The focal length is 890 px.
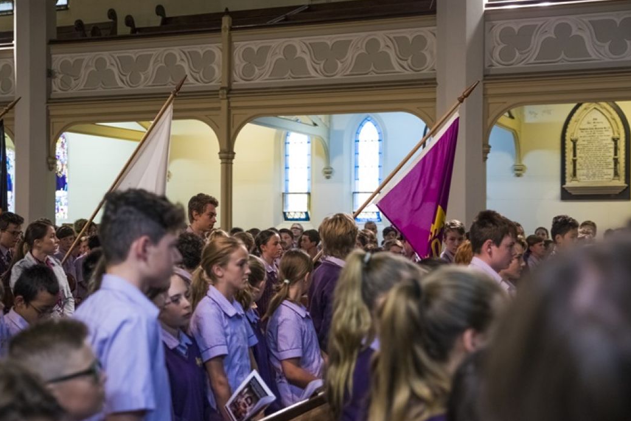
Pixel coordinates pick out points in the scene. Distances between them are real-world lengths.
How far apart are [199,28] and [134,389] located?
40.3 ft

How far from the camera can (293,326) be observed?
209 inches

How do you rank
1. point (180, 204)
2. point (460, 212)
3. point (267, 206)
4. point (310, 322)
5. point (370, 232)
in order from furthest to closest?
point (267, 206)
point (460, 212)
point (370, 232)
point (310, 322)
point (180, 204)

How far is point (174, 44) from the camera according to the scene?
14.4 m

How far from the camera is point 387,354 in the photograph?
2174 mm

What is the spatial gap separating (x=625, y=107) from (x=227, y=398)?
1384 cm

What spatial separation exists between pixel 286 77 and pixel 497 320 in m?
12.9

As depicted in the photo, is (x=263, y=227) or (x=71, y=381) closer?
(x=71, y=381)

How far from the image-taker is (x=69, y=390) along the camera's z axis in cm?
242

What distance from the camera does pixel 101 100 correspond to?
49.1ft

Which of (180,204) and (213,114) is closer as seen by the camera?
(180,204)

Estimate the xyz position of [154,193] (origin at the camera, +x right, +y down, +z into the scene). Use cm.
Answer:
(-53, -6, 294)

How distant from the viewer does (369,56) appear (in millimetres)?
13199

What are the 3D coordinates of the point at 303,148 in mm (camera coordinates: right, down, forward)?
(-280, -1430, 20423)

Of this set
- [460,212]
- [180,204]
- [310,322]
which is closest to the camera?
[180,204]

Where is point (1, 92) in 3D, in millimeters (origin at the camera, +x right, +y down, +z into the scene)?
(-5557, -2095, 15683)

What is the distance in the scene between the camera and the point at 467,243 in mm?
6757

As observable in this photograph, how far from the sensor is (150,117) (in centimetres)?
1465

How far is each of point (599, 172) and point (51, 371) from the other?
15580 millimetres

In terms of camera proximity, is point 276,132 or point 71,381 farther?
point 276,132

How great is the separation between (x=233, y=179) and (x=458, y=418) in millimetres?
19416

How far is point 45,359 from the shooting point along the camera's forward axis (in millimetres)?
2456

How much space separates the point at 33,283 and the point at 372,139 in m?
15.1
